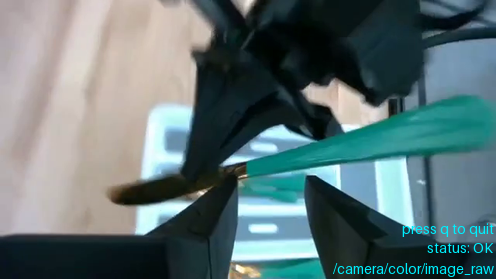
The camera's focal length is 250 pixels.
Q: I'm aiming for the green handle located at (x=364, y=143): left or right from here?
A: Right
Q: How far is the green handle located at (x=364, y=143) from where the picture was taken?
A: 10.6 cm
